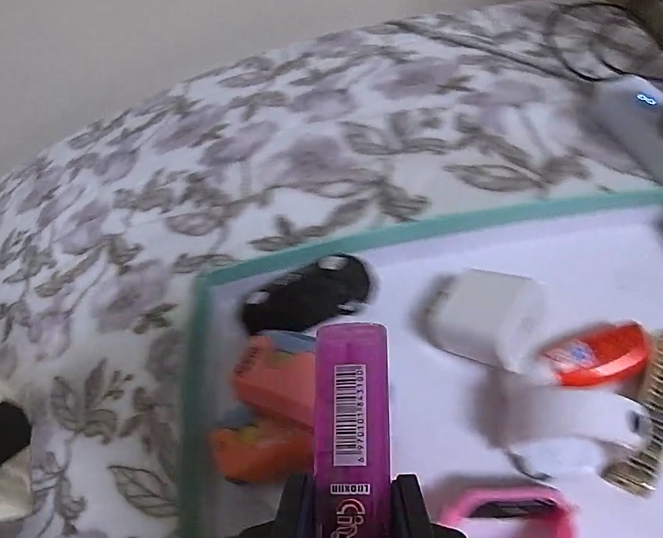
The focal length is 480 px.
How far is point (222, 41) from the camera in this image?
484 mm

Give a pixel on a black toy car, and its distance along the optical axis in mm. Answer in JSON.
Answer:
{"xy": [309, 292], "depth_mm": 249}

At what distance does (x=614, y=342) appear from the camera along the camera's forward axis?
0.640ft

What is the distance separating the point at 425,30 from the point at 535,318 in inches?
13.50

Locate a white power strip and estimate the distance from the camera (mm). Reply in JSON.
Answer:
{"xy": [643, 111], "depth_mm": 269}

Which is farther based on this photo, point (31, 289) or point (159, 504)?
point (31, 289)

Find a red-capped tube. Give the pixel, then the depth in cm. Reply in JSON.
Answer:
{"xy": [596, 353], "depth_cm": 19.5}

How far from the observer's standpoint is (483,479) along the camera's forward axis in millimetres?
197

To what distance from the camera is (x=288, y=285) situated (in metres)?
0.252

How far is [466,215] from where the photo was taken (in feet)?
0.823

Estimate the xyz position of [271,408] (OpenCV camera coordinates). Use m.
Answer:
(-0.027, 0.062, 0.206)

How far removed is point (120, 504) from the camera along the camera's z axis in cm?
24.1

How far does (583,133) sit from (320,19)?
30.8cm

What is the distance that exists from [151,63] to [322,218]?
1.109ft

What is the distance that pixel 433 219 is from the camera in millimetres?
254

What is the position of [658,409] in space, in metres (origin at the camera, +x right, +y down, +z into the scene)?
(0.149, 0.057, 0.175)

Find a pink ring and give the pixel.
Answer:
(516, 534)

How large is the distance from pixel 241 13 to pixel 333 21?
9.7cm

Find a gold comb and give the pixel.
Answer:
(653, 407)

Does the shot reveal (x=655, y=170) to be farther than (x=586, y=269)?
Yes

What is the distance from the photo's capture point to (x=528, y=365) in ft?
0.673

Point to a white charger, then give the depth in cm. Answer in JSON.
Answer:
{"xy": [482, 311], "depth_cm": 20.9}
